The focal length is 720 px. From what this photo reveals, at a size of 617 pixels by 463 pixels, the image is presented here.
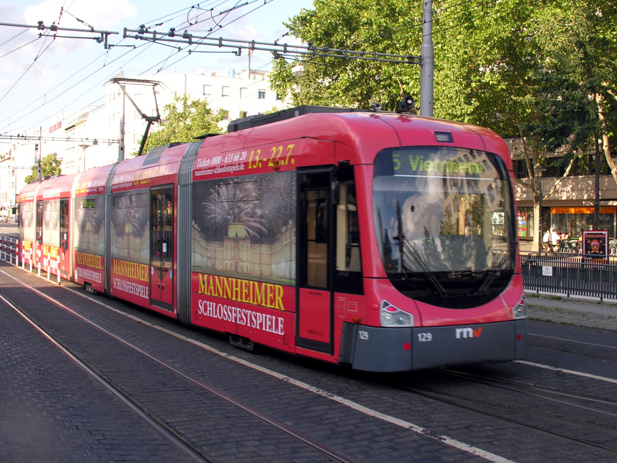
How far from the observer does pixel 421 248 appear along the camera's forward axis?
26.2ft

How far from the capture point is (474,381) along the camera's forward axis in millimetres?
8545

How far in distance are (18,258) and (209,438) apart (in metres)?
27.4

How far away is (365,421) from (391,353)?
1.07 m

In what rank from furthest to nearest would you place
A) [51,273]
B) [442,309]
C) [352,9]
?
[352,9], [51,273], [442,309]

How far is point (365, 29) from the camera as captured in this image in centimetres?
3626

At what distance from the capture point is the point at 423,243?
7998 millimetres

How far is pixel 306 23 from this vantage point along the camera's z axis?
3807cm

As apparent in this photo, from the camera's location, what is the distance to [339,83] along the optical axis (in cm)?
3727

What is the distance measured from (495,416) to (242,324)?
453 centimetres

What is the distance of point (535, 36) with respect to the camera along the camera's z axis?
30508 mm

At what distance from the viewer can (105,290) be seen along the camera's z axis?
17.8 metres

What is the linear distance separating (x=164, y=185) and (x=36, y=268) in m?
17.0

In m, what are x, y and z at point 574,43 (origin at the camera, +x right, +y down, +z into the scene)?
(10.62, -7.49, 28.20)

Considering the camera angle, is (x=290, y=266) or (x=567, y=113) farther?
(x=567, y=113)

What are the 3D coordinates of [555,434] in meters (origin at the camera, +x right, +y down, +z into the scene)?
(2.17, 1.79, 6.22)

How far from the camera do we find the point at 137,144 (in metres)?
74.9

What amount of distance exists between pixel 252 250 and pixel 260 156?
1308 millimetres

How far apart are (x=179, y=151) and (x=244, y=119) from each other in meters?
2.38

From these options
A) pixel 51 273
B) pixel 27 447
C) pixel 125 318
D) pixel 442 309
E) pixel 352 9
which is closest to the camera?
pixel 27 447

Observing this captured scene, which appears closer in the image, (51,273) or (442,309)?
(442,309)

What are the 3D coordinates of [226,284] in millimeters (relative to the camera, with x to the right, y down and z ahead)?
(-1237, 805, 11033)

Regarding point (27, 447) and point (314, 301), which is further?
point (314, 301)
